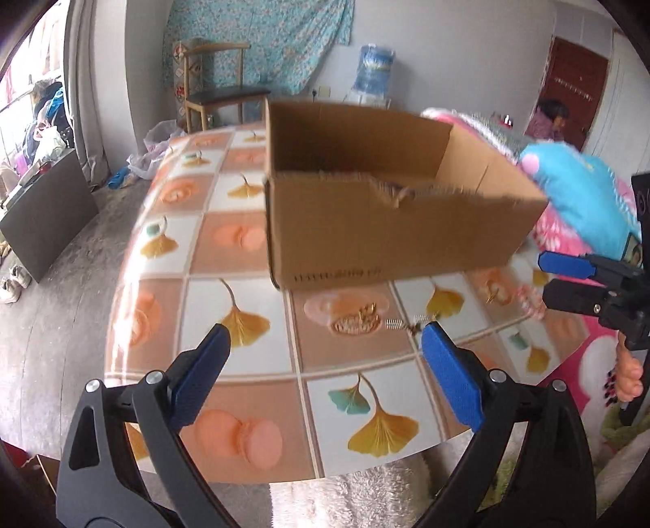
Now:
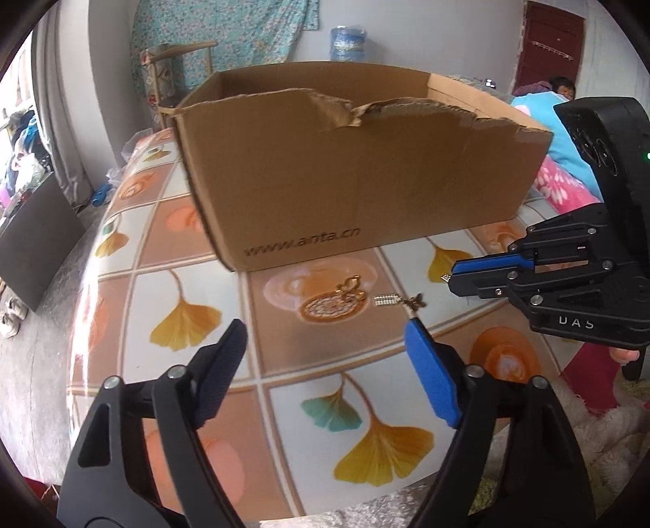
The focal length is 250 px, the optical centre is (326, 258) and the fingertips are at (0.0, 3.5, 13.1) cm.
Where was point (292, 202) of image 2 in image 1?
[339, 248]
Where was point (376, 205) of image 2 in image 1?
[397, 254]
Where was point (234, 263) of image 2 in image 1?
[282, 284]
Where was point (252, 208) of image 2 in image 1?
[309, 250]
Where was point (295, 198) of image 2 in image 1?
[341, 246]
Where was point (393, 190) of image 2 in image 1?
[411, 245]
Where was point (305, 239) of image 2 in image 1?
[341, 273]
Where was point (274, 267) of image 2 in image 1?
[311, 290]
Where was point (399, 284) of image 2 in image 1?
[405, 312]
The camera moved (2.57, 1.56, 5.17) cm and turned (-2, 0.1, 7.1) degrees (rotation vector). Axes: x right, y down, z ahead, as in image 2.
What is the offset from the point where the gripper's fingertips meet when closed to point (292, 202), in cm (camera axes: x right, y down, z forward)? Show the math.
Match in image 1: (339, 248)
Lens distortion: small
With the camera's turn undone = (339, 248) rotated by (2, -0.1, -7.1) degrees = (337, 238)
Shift in x = 337 - 292 = 45 px
Pixels from centre = 337 - 326 = 11 px
Depth = (focal length * move right - pixels from centre * move ahead) / shift = (250 * 2.57 - 11 * 5.17) / 45 = (642.5 - 56.87) / 45 = 585.63 / 45 = 13.0 cm
Right of the camera = (x - centre x) * depth / focal length = (292 - 326) * 13.0 / 250 = -1.8 cm
Down from the camera = (y - centre y) * depth / focal length = (202 - 258) * 13.0 / 250 = -2.9 cm
From the fingertips = (right, down, depth) - fingertips = (-1.8, -2.9, 13.0) - (0.0, 3.5, 13.1) = (-1.8, -6.4, -0.1) cm
Would closing now pinch that exact spot? no
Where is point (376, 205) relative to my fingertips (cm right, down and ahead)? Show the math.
Match in image 1: (397, 254)
Lens distortion: small
With the camera's turn undone = (397, 254) rotated by (2, -0.1, -7.1) degrees = (395, 237)
Shift in y = 237 - 205 = 32 px
Pixels from centre = 237 - 258 = -21 px
Depth = (focal length * move down - pixels from centre * move ahead) / shift = (250 * 1.56 - (-21) * 5.17) / 32 = (390 - (-108.57)) / 32 = 498.57 / 32 = 15.6 cm
Right of the camera = (x - centre x) * depth / focal length = (376 - 326) * 15.6 / 250 = 3.1 cm
Down from the camera = (y - centre y) * depth / focal length = (205 - 258) * 15.6 / 250 = -3.3 cm
From the fingertips = (right, down, depth) - fingertips = (3.1, -3.3, 15.6) - (0.0, 3.5, 13.1) = (3.1, -6.8, 2.5) cm
Would closing now pinch that exact spot? no
